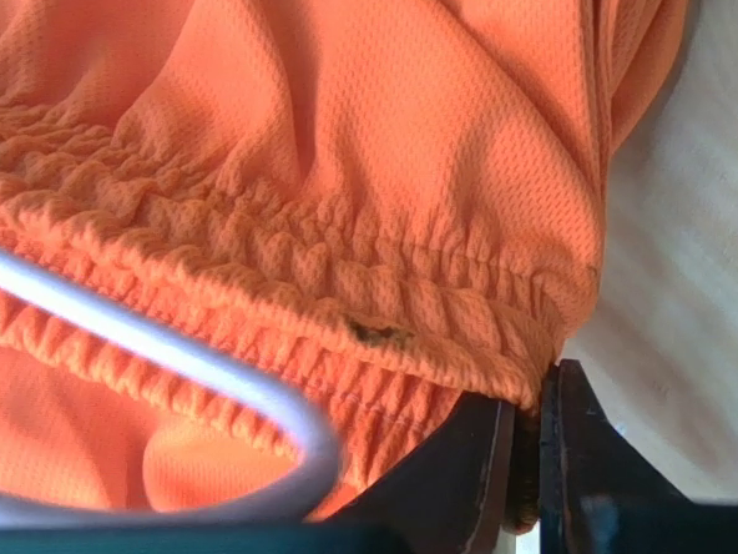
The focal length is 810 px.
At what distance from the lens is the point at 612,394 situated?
205 mm

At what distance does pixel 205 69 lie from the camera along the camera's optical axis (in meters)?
0.194

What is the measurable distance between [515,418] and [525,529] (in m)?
0.016

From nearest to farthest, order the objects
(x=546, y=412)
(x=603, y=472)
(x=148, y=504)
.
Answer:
(x=603, y=472)
(x=546, y=412)
(x=148, y=504)

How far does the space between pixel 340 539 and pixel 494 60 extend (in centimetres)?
14.8

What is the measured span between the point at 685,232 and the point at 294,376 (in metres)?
0.108

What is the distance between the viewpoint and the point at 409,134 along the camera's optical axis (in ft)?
0.562

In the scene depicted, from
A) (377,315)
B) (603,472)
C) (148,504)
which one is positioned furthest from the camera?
(148,504)

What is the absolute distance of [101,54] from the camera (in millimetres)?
209

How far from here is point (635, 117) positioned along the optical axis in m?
0.187

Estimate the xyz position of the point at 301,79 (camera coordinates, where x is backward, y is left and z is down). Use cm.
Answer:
(-18.7, 1.4, -4.4)

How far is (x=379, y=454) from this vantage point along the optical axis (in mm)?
144

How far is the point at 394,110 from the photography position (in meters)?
0.174

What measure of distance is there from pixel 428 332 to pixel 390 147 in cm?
4.9

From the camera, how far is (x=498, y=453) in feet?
0.321

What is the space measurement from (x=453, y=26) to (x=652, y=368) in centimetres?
10.0

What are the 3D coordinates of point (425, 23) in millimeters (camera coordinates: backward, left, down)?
(-173, -13, -54)

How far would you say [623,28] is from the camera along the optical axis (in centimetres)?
16.5

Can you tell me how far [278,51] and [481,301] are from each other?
0.257 feet

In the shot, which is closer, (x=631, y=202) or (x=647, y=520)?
(x=647, y=520)

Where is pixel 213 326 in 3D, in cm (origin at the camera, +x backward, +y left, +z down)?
(-15.8, 2.8, 0.9)

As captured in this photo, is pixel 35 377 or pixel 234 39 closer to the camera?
pixel 234 39

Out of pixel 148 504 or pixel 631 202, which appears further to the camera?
pixel 148 504
